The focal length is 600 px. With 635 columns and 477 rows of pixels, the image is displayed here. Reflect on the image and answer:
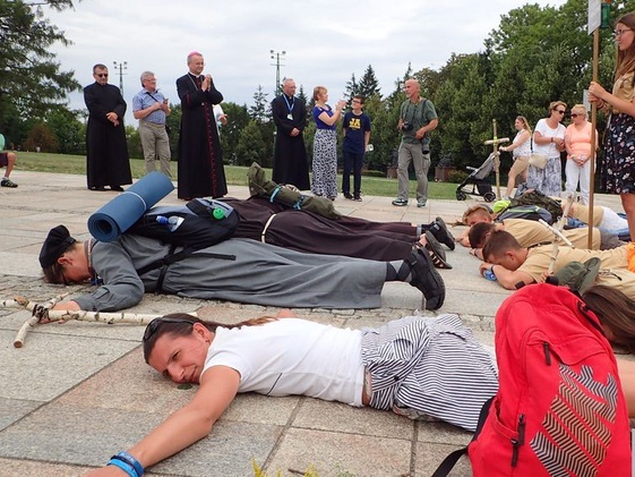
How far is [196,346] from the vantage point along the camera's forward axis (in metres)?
2.46

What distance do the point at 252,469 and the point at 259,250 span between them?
2335 millimetres

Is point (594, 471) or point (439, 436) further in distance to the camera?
point (439, 436)

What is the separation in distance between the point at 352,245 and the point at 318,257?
596mm

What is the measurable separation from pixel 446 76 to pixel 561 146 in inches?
1642

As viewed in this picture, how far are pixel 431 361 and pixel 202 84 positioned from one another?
791 cm

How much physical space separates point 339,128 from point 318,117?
43.0 metres

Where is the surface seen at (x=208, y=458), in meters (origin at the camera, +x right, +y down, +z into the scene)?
(-0.36, 0.72, 2.01)

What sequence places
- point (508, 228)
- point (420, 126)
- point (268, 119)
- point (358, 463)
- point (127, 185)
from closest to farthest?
point (358, 463) → point (508, 228) → point (420, 126) → point (127, 185) → point (268, 119)

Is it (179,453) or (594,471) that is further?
(179,453)

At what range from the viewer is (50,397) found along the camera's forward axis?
8.11 feet

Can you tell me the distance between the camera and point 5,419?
7.43 feet

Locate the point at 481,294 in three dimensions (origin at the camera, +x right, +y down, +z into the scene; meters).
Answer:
(1.22, 0.41, 4.44)

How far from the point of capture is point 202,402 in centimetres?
211

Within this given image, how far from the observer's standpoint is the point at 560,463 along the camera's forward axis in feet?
5.05

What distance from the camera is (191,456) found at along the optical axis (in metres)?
2.02

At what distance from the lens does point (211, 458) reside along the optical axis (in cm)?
202

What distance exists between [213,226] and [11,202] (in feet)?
21.1

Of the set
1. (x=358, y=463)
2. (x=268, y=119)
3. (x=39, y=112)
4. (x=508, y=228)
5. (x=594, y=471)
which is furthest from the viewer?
(x=268, y=119)

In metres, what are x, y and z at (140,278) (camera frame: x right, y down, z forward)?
(-1.13, 0.26, 3.97)

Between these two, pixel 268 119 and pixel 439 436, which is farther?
pixel 268 119

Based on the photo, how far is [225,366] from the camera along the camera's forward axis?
2.30m

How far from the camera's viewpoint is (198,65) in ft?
30.5
